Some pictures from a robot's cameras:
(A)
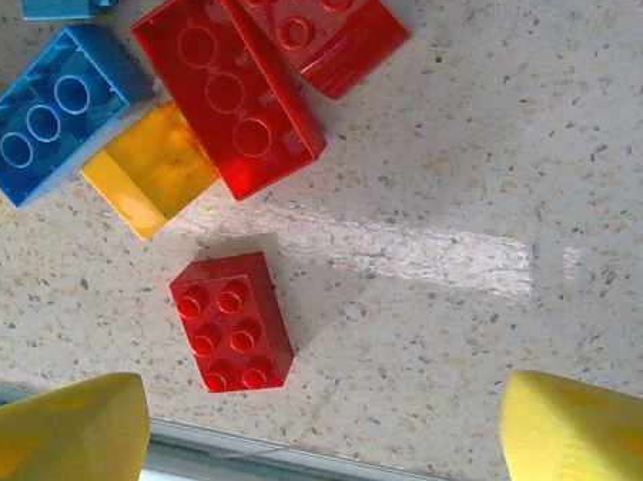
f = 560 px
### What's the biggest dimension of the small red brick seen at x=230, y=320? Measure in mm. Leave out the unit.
50

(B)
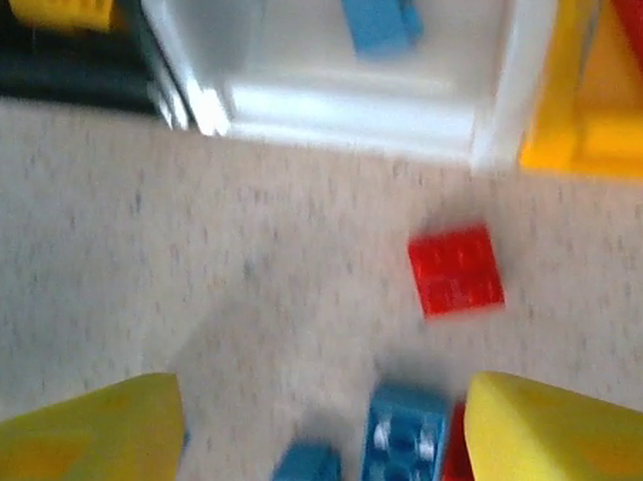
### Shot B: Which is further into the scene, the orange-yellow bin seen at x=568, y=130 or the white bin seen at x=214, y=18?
white bin

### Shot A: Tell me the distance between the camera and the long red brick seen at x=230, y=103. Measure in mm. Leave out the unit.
173

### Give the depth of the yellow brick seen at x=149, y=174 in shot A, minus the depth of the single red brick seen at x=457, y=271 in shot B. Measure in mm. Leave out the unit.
-32

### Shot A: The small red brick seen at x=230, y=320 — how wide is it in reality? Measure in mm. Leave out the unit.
35

